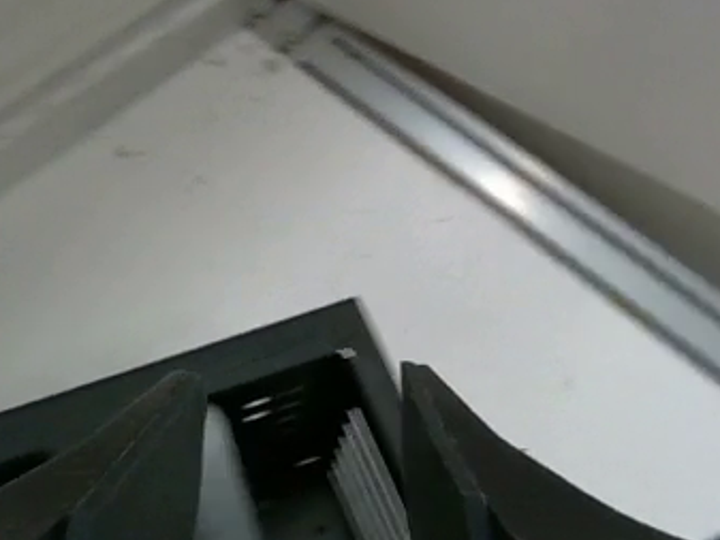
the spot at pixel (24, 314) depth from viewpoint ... 39.0cm.
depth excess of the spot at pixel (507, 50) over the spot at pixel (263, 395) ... 20.9cm.
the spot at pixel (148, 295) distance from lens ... 40.3cm.
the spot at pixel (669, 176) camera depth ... 45.7cm.
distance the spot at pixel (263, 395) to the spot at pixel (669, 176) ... 29.1cm.
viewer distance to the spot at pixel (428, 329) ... 41.5cm.
